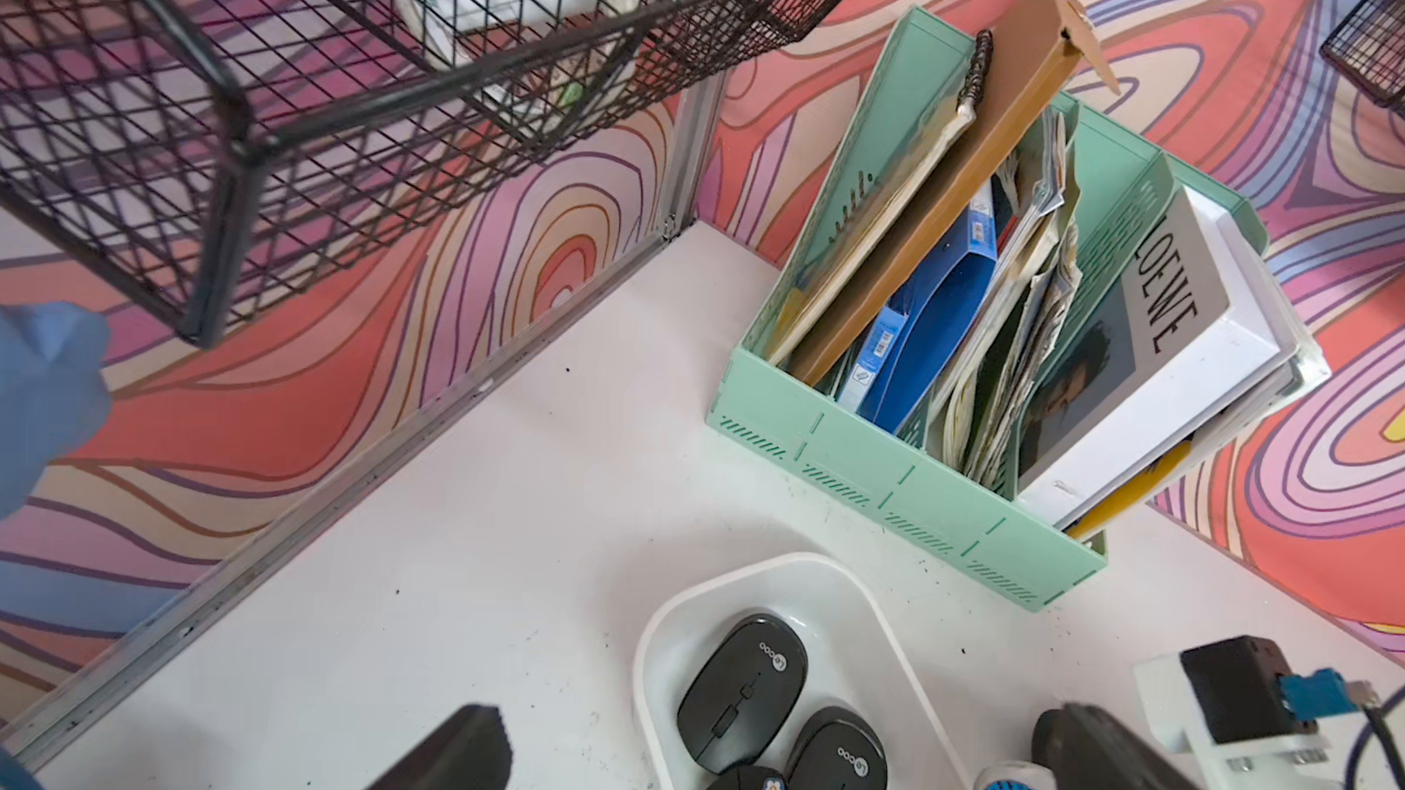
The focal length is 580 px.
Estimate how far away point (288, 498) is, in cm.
38.9
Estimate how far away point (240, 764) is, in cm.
28.0
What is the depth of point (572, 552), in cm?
39.7
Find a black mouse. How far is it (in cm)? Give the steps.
Position in the image: (741, 695)
Opposite edges: (703, 666), (783, 723)
Size in pixels = sqrt((783 - 703)^2 + (723 - 666)^2) = 98 px
True size: about 5.7 cm
Depth = focal length * true size / size in pixels = 580 * 5.7 / 98 = 33.7 cm
